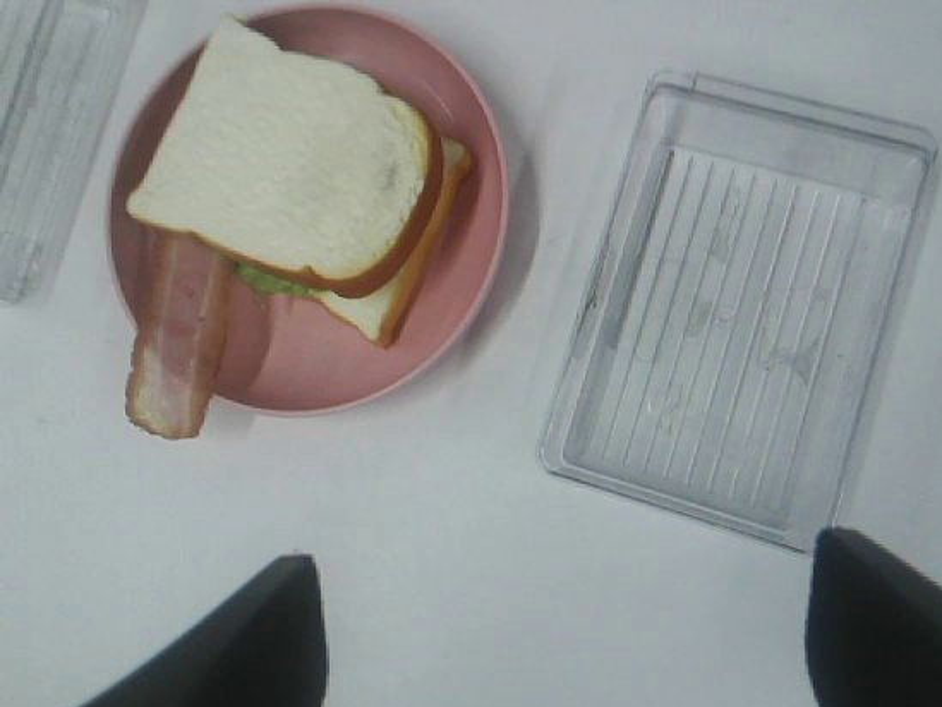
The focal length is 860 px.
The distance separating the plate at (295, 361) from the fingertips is 0.35 m.
